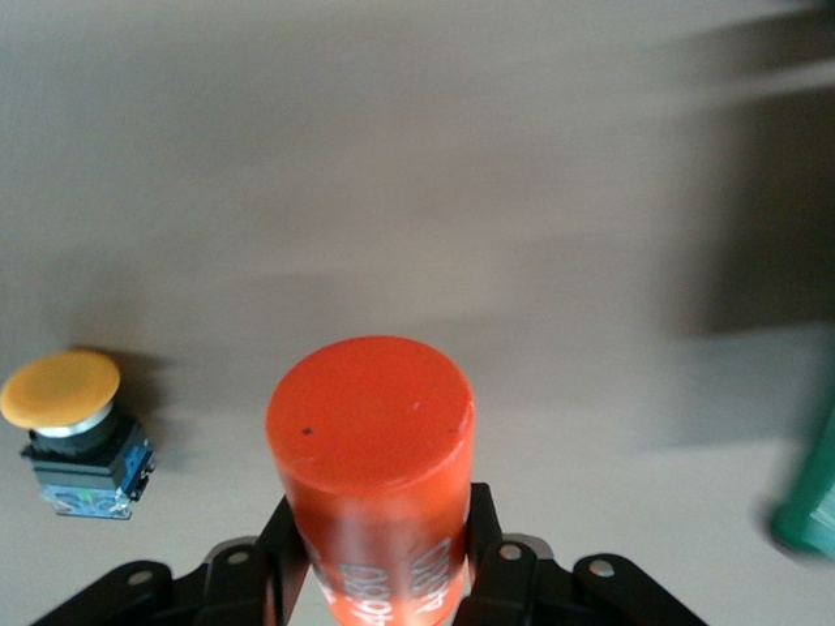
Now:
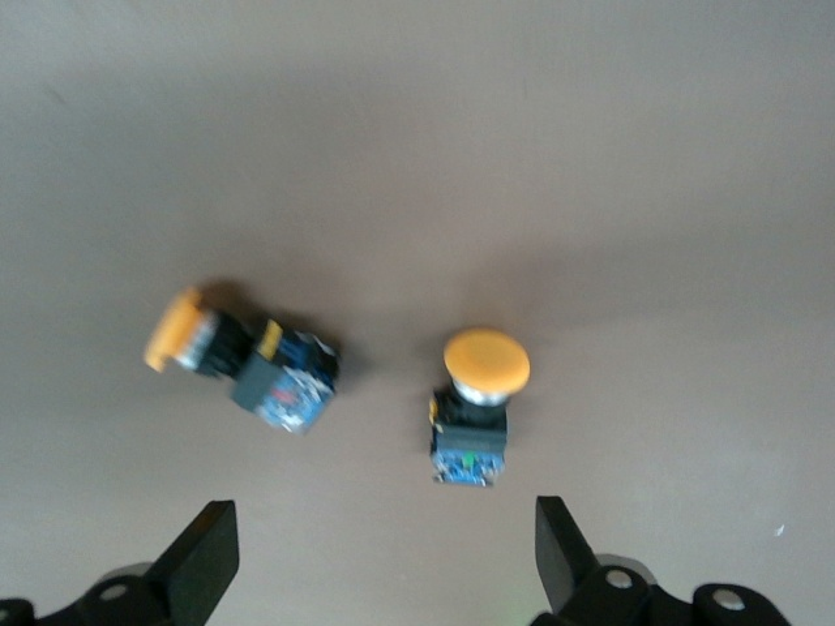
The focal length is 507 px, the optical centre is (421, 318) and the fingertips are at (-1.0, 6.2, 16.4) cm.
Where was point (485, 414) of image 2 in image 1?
[77, 447]
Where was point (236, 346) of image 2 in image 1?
out of view
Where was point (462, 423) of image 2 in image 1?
[55, 458]
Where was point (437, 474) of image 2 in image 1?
[61, 509]
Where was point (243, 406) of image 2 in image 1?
out of view
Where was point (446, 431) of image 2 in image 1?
[37, 466]
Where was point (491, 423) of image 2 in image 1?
[90, 456]
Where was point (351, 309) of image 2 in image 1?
out of view
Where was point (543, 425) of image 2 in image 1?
[204, 448]
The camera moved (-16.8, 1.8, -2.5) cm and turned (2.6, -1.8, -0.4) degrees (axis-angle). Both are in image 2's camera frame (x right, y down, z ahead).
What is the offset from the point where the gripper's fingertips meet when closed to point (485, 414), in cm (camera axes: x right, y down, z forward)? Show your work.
In image 1: (77, 447)
Lens distortion: small
With the camera's turn undone = (77, 447) rotated by (-2.6, 1.8, 0.4) degrees = (95, 467)
Disparity in x = 95 − 485 = -390 px
Pixels from centre = 95 − 421 = -326 px
Depth = (focal length × move right − pixels from centre × move ahead) ÷ disparity = (507 × (-16.8) − (-326) × (-2.5)) ÷ (-390) = (-8517.6 − 815) ÷ (-390) = -9332.6 ÷ (-390) = 23.9 cm
Right of the camera = (x − centre x) × depth ÷ focal length = (485 − 421) × 23.9 ÷ 507 = 3.0 cm
Down from the camera = (y − centre y) × depth ÷ focal length = (414 − 318) × 23.9 ÷ 507 = 4.5 cm
From the fingertips = (right, down, depth) − fingertips = (3.0, 4.5, 23.9) − (-1.0, 6.2, 16.4) = (4.0, -1.7, 7.5) cm
Between the fingers? no
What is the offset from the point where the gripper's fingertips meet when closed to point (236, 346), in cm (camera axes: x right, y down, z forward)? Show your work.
In image 1: out of view, so can't triangulate
Depth ≈ 22.3 cm
Right of the camera = (x − centre x) × depth ÷ focal length = (236 − 421) × 22.3 ÷ 507 = -8.1 cm
Down from the camera = (y − centre y) × depth ÷ focal length = (346 − 318) × 22.3 ÷ 507 = 1.2 cm
From the fingertips = (right, down, depth) − fingertips = (-8.1, 1.2, 22.3) − (-1.0, 6.2, 16.4) = (-7.1, -5.0, 5.9) cm
Between the fingers? no
